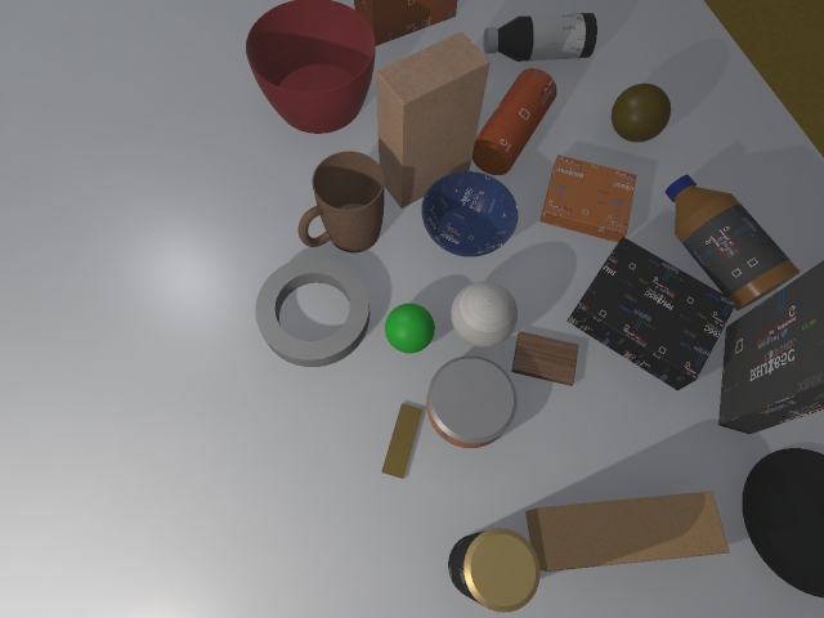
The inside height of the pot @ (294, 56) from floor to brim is 8.1 cm.
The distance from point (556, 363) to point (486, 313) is 10.0 cm.
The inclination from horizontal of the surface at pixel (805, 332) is 90 degrees.
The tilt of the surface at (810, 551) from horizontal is 0 degrees.
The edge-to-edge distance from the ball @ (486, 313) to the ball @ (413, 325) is 1.7 cm.
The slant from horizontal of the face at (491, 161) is 90 degrees.
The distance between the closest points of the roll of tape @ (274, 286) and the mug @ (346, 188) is 1.0 cm.
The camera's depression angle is 67 degrees.
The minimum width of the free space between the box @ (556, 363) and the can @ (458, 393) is 1.5 cm.
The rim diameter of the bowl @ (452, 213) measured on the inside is 10.2 cm.
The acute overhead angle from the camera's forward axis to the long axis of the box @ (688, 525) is 81 degrees.
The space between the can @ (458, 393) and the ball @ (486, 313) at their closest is 1.1 cm.
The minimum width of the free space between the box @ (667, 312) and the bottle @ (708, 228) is 0.7 cm.
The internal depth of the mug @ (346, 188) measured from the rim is 8.5 cm.
